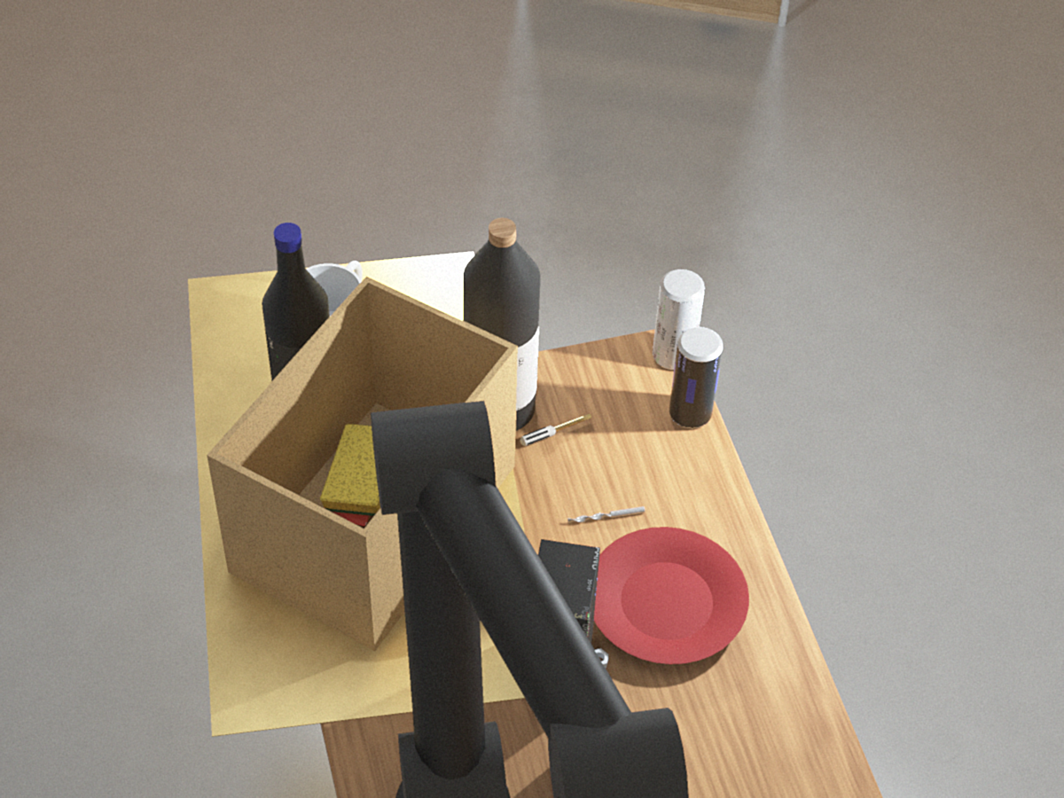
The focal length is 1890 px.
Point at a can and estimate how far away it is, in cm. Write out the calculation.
Pixel: (676, 313)
Opposite edges: (656, 317), (698, 322)
Size in the image = sqrt((698 - 656)**2 + (322 - 317)**2) = 42 px
True size ~ 5.1 cm
Depth = focal length * true size / size in the image = 1890 * 5.1 / 42 = 229.5 cm
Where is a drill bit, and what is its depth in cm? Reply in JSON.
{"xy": [609, 514], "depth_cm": 220.3}
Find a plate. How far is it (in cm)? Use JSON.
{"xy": [669, 595], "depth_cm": 213.7}
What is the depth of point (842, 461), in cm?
310.5
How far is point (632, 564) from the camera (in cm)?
215.9
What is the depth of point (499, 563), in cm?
156.9
